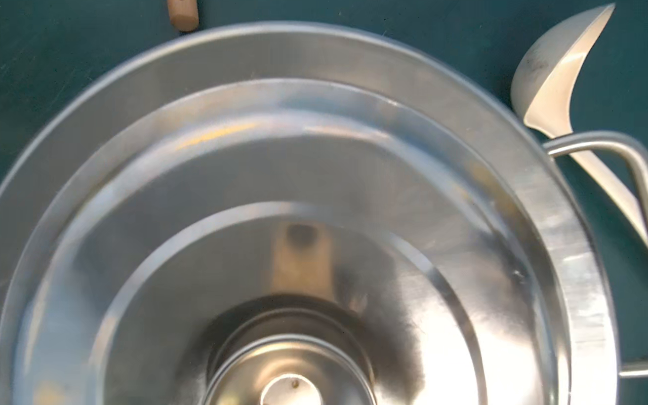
Given pixel <564, 354> and pixel <126, 16>, the farther one from the lens is pixel <126, 16>.
The distance from pixel <475, 279> to pixel <16, 347> is 19.0 centimeters.
Pixel <16, 347> lies at roughly 12.8 centimeters from the camera.
From the lens, pixel <471, 264> is about 13.6 centimeters away.
The 3D distance between pixel <399, 351> and pixel <564, 354> comes to 6.6 centimeters.
Measured point to point, pixel <471, 264> and pixel <521, 230> are 2.2 centimeters apart.
As far as I can tell, pixel <399, 351> is 13.5 centimeters from the camera.
